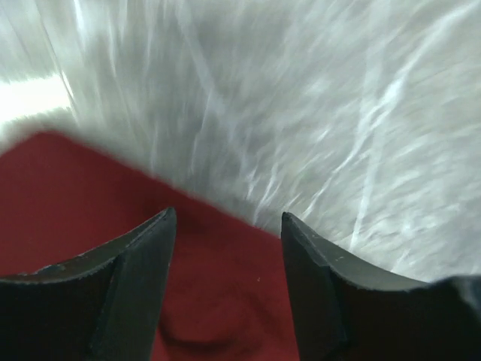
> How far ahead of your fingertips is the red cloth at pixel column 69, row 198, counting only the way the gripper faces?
Still 0.4 inches.
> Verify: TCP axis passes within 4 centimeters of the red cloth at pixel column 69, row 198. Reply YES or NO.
NO.
